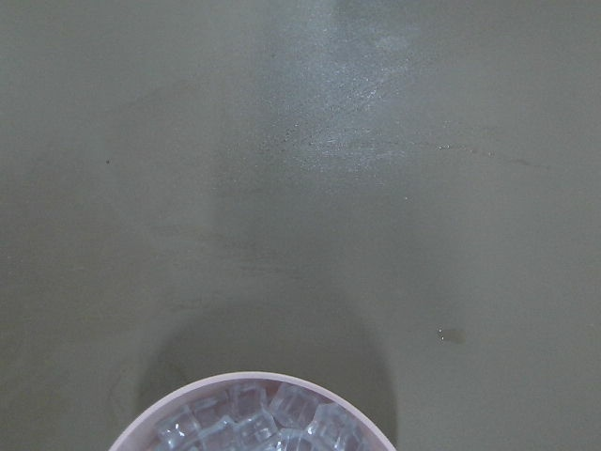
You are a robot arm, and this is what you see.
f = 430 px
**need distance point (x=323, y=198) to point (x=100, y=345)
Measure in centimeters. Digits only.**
22.0

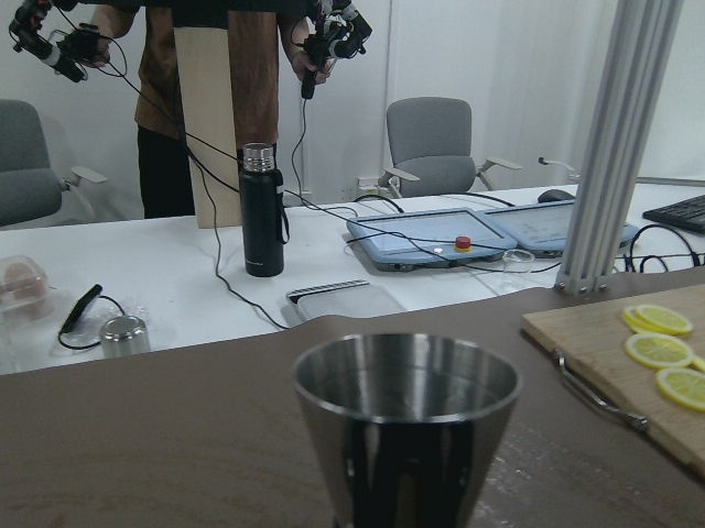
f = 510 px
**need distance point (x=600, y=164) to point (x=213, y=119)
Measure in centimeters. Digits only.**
67.3

